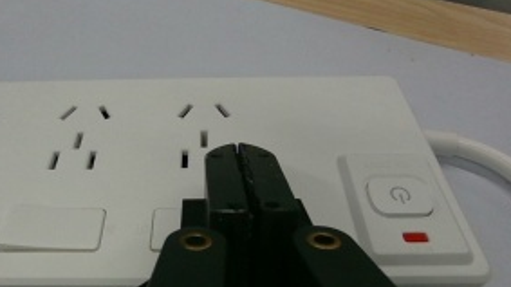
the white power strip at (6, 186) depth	0.125 m
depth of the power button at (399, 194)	0.116 m
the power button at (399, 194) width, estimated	0.018 m
